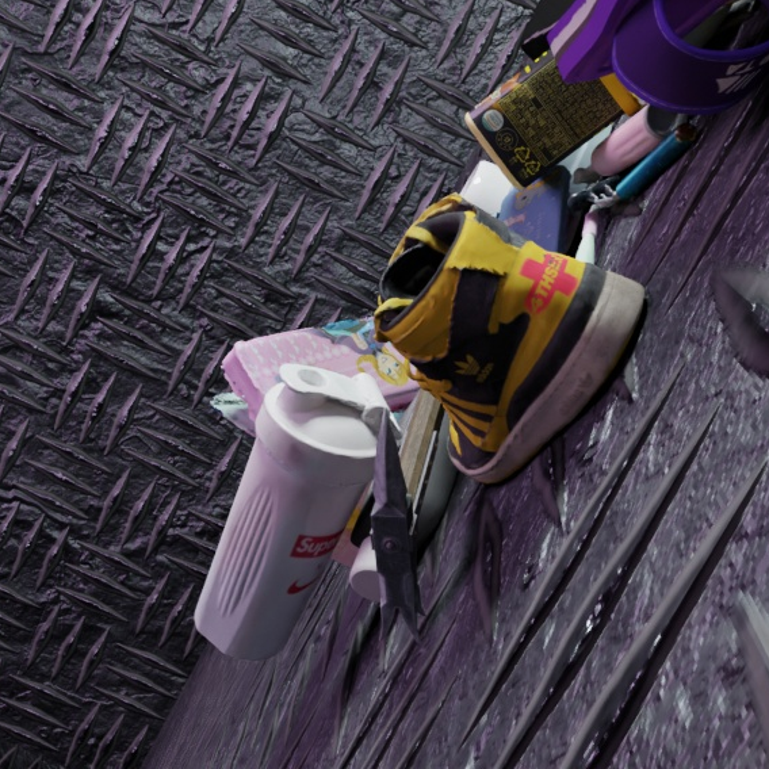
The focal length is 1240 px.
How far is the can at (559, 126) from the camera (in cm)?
88.6
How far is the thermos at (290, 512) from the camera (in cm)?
89.0
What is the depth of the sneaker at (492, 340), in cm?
69.9
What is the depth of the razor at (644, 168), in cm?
76.7
